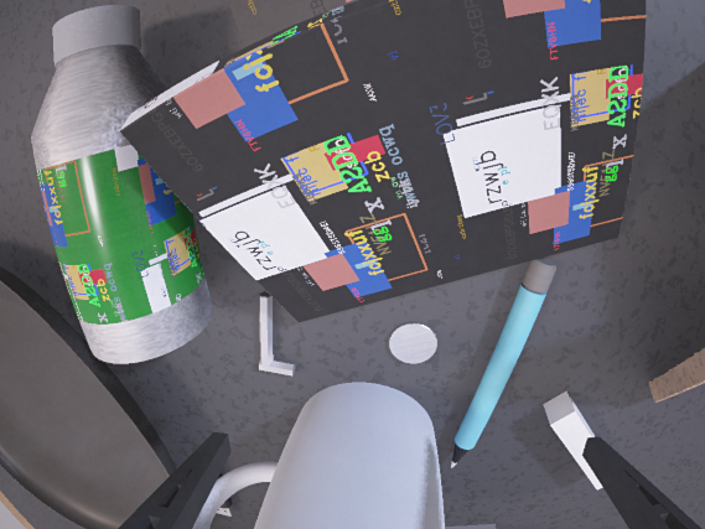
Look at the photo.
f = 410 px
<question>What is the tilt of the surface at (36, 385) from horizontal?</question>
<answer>Roughly 0°.</answer>
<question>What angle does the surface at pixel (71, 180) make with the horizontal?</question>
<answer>Roughly 13°.</answer>
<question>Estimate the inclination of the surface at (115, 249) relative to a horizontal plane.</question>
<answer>Roughly 34°.</answer>
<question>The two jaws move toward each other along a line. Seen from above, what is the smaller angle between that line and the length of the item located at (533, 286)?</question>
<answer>Roughly 80°.</answer>
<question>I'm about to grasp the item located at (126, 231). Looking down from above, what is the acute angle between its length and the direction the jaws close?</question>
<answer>Roughly 86°.</answer>
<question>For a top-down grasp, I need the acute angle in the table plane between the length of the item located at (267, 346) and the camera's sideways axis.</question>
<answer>Roughly 84°.</answer>
